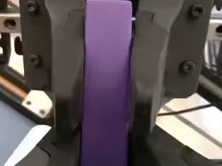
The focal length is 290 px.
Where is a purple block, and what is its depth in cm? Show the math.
Location: (106, 92)
Edge pixels: (83, 116), (129, 117)
Span in the image = √((129 - 83)² + (117 - 116)²) = 46 px
Real span ≈ 1.4 cm
Distance = focal length · real span / span in the image = 290 · 1.4 / 46 = 8.8 cm
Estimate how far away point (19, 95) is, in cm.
53.1
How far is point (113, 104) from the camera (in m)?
0.088
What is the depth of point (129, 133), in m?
0.089
